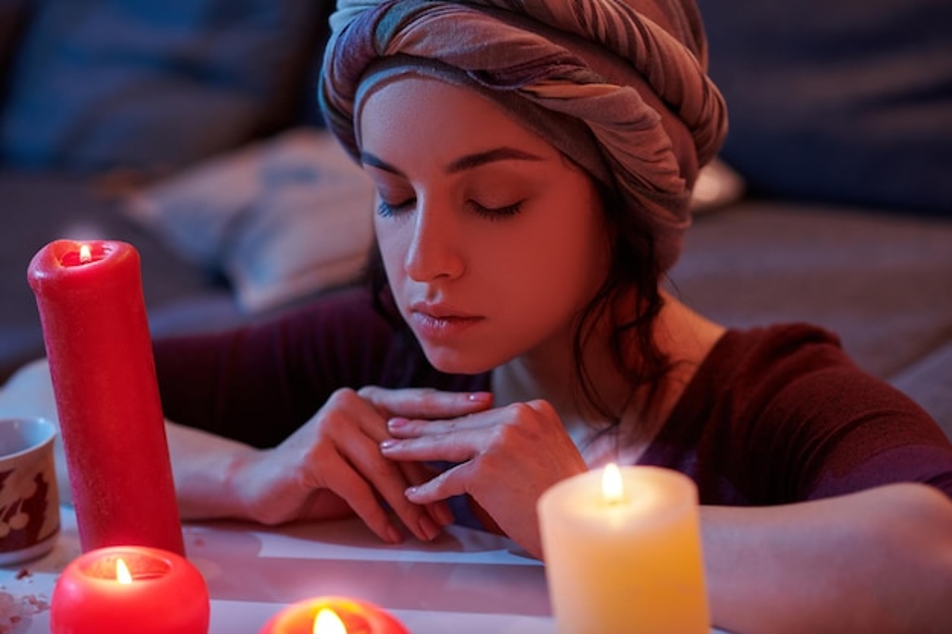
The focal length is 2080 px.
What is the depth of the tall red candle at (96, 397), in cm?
105.6
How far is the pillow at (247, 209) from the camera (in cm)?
215.5
